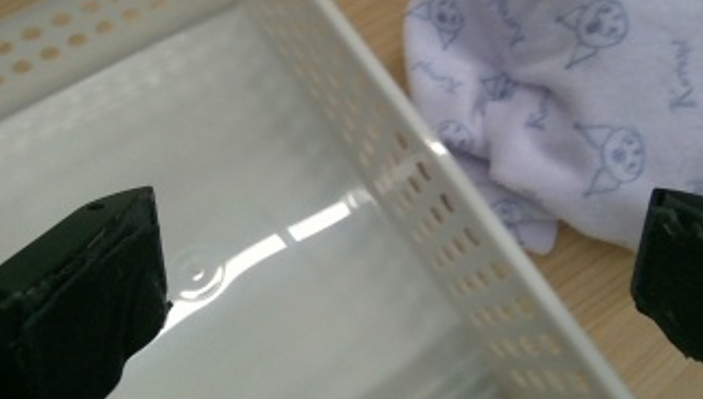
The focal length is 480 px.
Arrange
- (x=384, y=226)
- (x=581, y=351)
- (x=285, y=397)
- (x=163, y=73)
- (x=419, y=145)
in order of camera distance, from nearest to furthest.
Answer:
1. (x=581, y=351)
2. (x=419, y=145)
3. (x=285, y=397)
4. (x=384, y=226)
5. (x=163, y=73)

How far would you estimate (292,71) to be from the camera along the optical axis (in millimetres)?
258

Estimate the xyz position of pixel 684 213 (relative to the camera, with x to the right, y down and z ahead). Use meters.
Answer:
(0.053, 0.002, 0.076)

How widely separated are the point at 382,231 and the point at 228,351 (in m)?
0.09

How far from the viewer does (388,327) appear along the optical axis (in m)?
0.23

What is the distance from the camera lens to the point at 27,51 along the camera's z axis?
9.10 inches

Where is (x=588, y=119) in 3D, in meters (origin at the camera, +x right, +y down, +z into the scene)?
(0.091, -0.031, 0.183)

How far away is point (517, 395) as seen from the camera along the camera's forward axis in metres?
0.21

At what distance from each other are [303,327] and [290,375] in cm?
2.2

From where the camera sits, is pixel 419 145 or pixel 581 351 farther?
pixel 419 145

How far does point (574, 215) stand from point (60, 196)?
24.2 cm

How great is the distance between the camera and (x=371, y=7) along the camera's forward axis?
285 millimetres

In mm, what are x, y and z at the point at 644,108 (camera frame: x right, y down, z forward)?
(111, -34, 179)

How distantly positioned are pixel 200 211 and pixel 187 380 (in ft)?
0.26

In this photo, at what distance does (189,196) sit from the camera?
24.3 centimetres

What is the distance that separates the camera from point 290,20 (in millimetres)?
224

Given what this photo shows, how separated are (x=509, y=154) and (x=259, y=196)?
0.405 ft

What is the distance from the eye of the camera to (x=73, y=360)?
0.06 m

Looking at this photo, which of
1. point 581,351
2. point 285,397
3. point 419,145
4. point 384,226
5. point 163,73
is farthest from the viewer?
point 163,73

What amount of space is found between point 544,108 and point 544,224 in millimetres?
55

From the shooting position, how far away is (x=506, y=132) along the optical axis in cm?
20.3

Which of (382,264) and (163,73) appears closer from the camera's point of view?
(382,264)
